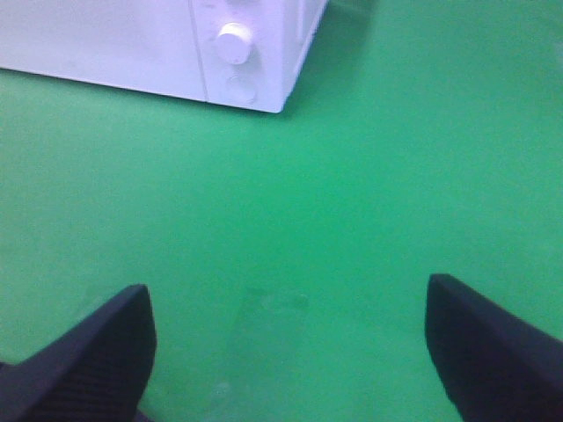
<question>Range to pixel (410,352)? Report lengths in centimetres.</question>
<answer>The range from the camera to pixel (410,352) is 36.7 centimetres.</answer>
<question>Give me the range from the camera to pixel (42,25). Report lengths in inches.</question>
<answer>The camera sees pixel (42,25) at a depth of 19.5 inches.</answer>
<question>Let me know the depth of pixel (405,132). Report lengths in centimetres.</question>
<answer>Seen from the camera, pixel (405,132) lies at a depth of 50.6 centimetres.</answer>
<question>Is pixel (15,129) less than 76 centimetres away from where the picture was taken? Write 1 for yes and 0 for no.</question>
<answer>1</answer>
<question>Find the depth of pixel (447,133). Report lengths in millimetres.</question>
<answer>The camera is separated from pixel (447,133) by 504 millimetres.</answer>
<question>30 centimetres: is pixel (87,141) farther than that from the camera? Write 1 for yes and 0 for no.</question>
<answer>1</answer>
